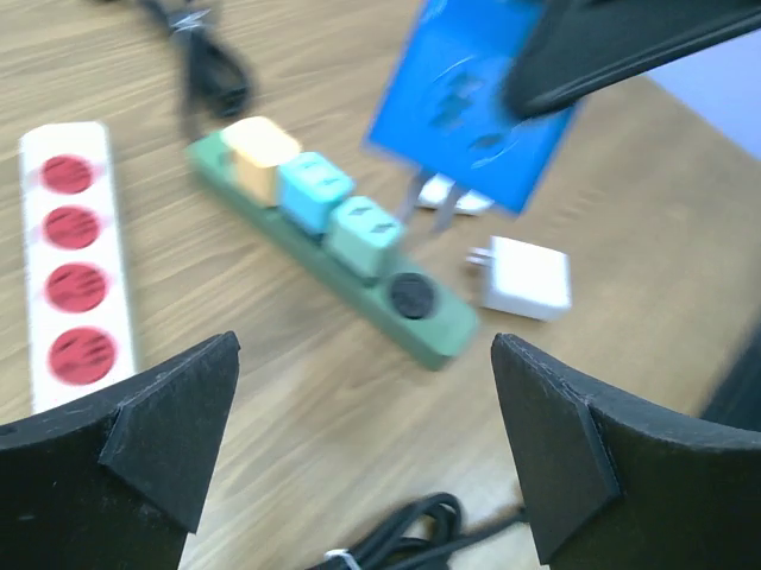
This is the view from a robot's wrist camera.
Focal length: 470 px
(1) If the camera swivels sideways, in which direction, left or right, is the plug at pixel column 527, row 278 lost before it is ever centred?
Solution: left
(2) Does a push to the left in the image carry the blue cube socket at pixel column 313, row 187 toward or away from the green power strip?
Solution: away from
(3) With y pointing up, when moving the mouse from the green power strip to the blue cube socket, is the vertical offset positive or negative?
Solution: positive
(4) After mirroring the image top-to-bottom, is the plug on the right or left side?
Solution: right
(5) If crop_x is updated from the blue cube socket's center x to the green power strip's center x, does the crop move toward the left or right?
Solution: right
